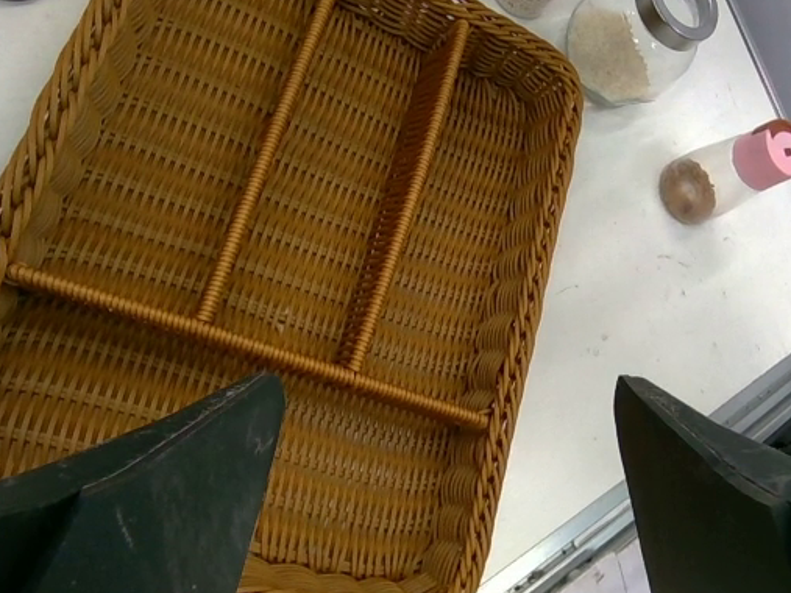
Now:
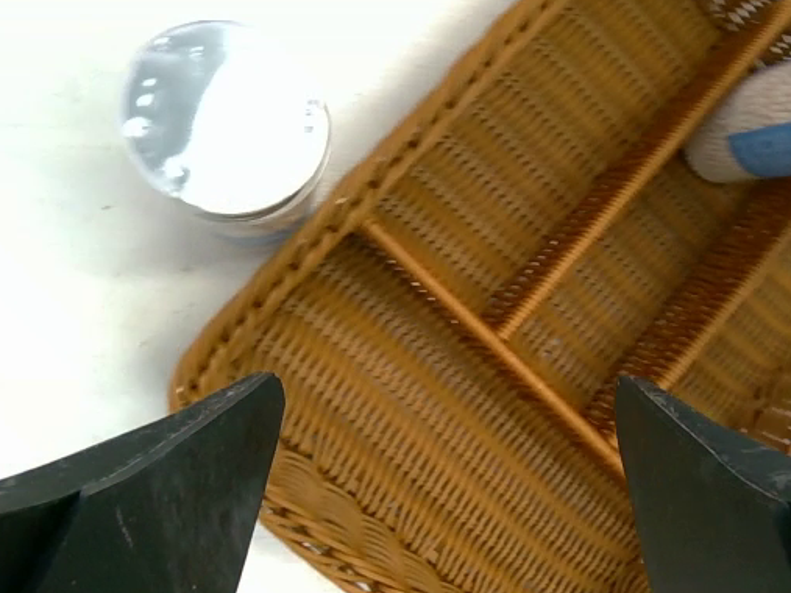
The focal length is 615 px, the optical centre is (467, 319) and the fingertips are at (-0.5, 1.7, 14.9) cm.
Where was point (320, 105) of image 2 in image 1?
out of view
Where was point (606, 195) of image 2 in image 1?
[252, 169]
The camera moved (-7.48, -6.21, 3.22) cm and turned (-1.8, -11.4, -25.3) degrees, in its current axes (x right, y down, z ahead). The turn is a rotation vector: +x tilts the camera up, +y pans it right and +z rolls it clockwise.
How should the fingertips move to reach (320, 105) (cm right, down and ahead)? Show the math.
Same point in image 1: out of view, so can't triangulate
Depth by eye ≈ 18.4 cm
Right of the camera = (x − centre x) × depth / focal length = (320 − 467) × 18.4 / 615 = -4.4 cm
Down from the camera = (y − centre y) × depth / focal length = (105 − 319) × 18.4 / 615 = -6.4 cm
From the fingertips = (right, down, depth) − fingertips = (-4.4, -6.4, 18.4) − (-0.5, 1.7, 14.9) = (-3.9, -8.1, 3.5) cm
Would closing now pinch that exact spot? no
